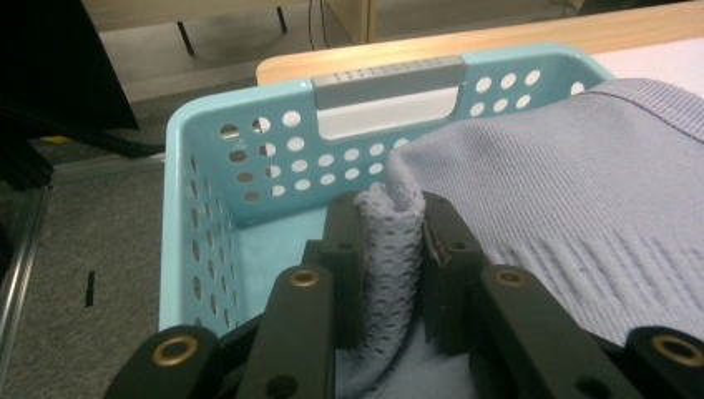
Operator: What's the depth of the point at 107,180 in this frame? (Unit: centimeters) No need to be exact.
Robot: 112 cm
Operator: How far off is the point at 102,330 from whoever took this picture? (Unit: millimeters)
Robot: 868 mm
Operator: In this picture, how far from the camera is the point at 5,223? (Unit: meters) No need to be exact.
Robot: 1.01 m
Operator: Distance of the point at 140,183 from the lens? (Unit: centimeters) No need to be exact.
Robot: 112 cm
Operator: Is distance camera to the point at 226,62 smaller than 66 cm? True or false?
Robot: false
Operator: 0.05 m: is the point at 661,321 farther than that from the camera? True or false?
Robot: true
